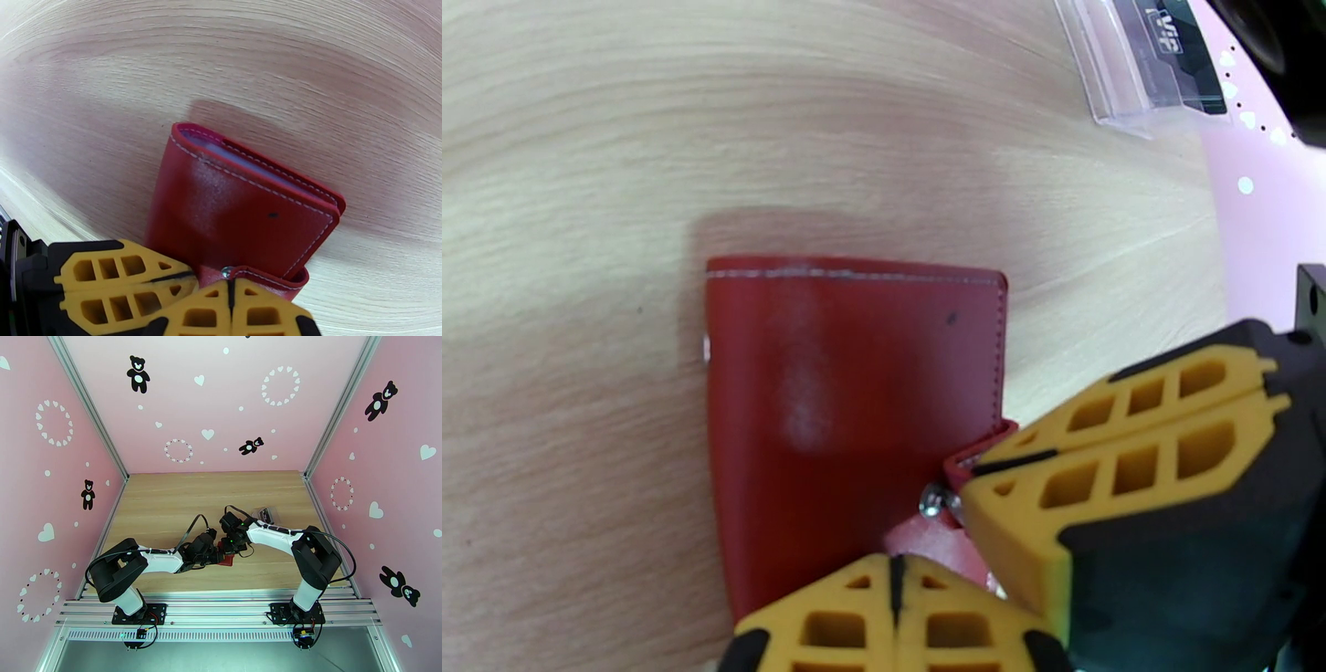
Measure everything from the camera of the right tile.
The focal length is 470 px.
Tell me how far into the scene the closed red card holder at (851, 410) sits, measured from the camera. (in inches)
3.4 inches
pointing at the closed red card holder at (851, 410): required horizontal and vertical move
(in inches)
Left by 0.4 inches and up by 1.4 inches
